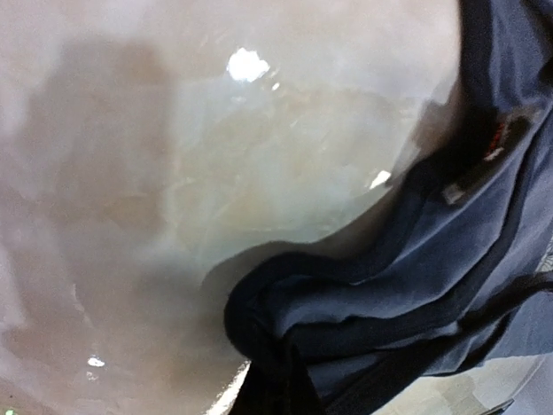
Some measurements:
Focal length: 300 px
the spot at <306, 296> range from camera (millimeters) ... 102
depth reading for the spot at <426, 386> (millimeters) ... 187
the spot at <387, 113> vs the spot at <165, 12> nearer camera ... spot at <165, 12>
